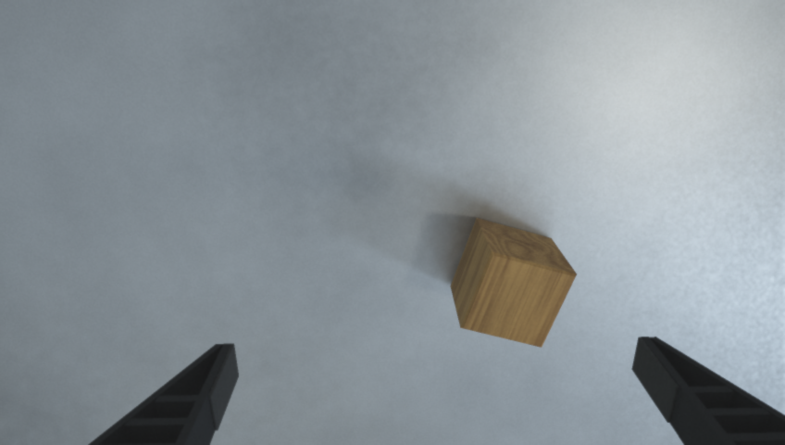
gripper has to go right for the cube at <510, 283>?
Yes.
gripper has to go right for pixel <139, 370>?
No.
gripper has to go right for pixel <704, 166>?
Yes.
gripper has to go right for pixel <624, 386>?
Yes.
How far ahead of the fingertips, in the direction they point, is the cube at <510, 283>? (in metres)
In the gripper's forward direction, the gap from the tips to the cube at <510, 283> measures 0.059 metres.
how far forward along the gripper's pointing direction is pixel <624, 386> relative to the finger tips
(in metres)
In the gripper's forward direction, the gap from the tips to pixel <624, 386> measures 0.090 metres.
